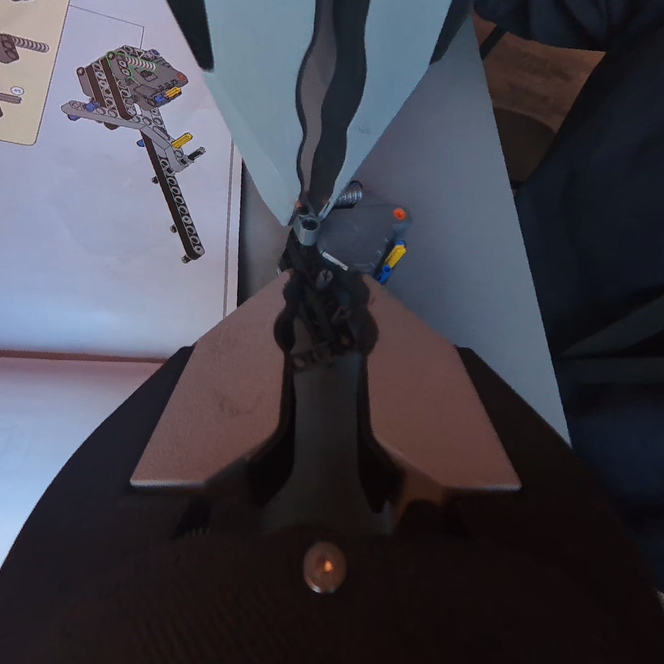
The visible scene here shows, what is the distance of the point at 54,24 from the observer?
0.530 ft

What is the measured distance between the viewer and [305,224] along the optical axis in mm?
142

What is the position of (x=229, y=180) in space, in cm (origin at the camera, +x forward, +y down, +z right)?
(17.6, -7.5, -5.0)

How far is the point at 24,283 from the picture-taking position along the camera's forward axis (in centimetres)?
13.4

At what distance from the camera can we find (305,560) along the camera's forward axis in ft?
0.174

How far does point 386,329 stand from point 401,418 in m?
0.031

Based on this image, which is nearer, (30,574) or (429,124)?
(30,574)

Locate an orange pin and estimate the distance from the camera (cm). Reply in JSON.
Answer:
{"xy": [399, 213], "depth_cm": 17.2}

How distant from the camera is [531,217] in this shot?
287mm

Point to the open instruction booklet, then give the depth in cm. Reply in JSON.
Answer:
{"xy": [55, 180], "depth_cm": 14.6}

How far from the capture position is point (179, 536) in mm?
59

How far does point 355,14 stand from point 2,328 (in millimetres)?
150

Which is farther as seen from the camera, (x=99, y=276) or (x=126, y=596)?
(x=99, y=276)

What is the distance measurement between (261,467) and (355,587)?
2.7 centimetres

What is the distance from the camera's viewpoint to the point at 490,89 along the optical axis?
1505mm

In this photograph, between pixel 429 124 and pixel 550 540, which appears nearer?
pixel 550 540

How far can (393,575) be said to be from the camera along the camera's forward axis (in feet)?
0.168

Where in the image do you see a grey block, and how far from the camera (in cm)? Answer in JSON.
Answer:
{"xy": [357, 236], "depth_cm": 15.7}

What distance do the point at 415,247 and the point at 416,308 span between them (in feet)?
0.123

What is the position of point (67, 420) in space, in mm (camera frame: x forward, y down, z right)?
(118, 27, -84)
